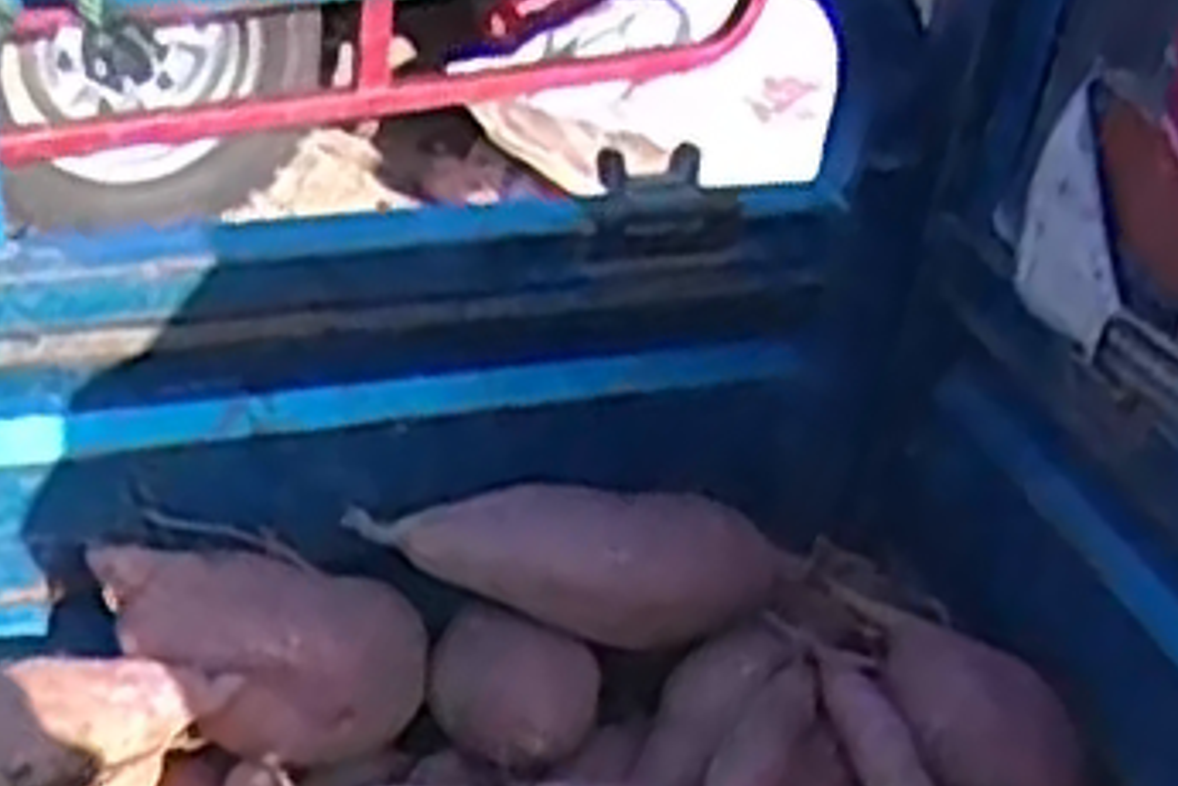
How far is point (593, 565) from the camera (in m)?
0.925
